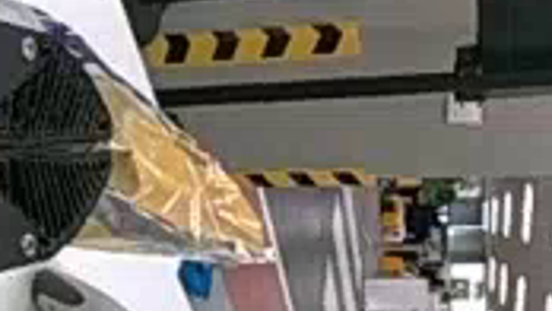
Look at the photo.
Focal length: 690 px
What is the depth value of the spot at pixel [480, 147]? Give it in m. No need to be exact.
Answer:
2.64 metres
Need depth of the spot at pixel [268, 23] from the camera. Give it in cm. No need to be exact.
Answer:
260 centimetres
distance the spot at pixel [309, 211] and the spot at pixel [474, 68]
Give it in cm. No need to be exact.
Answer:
422 centimetres
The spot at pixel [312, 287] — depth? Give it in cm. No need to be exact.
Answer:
577 centimetres
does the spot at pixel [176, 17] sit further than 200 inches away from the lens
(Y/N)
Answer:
N
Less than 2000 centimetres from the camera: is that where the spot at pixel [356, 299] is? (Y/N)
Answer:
Y
